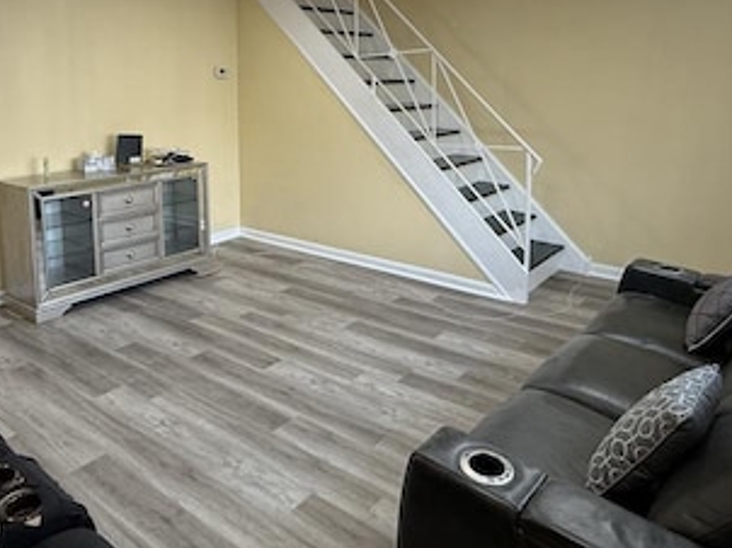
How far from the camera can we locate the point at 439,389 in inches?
127

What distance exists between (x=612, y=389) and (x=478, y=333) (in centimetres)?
153

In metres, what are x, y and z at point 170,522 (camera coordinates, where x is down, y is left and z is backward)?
(0.83, 0.70, -2.29)

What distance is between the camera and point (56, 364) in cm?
327

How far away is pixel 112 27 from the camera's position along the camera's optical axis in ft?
13.8

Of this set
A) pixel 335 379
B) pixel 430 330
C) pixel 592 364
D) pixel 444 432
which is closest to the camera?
pixel 444 432

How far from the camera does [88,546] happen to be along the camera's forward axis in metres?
1.49

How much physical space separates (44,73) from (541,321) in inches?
143

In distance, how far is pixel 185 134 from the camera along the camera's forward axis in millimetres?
4986

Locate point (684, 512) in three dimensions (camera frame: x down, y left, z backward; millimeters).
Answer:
(465, -639, -1483)

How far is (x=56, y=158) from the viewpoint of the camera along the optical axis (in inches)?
162

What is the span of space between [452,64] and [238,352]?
116 inches

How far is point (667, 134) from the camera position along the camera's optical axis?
4.31 metres

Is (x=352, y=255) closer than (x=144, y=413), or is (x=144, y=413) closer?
(x=144, y=413)

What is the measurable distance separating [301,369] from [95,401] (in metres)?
1.02

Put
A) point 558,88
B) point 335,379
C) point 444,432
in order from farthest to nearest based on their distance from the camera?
point 558,88
point 335,379
point 444,432

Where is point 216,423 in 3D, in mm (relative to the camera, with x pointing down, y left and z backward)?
(626, 685, -2856)

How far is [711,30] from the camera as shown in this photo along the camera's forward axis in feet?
13.1

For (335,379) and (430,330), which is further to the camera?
(430,330)

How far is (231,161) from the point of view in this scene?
5471 mm

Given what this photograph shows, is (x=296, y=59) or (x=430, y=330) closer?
(x=430, y=330)

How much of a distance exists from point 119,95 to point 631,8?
12.1ft

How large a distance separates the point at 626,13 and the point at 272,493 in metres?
3.75
